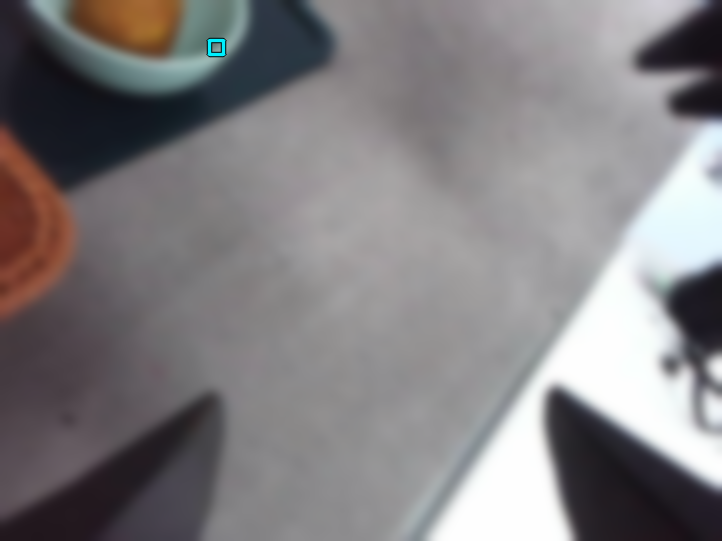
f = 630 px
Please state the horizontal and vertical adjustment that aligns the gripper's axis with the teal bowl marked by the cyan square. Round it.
Move the gripper 4 in to the left and 2 in up.
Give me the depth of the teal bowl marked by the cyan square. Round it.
That's 15 in.
